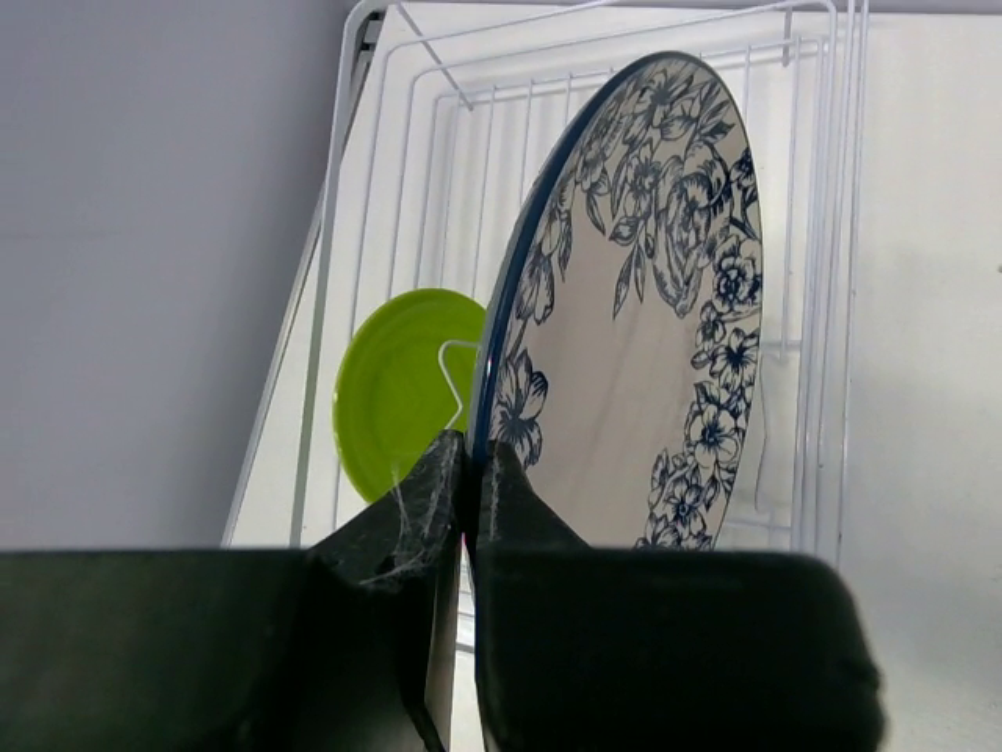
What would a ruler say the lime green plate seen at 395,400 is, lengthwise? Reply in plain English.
Physically, the lime green plate seen at 395,400 is about 13.2 cm in length.
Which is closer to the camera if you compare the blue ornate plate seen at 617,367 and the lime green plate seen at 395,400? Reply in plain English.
Out of the blue ornate plate seen at 617,367 and the lime green plate seen at 395,400, closest to the camera is the blue ornate plate.
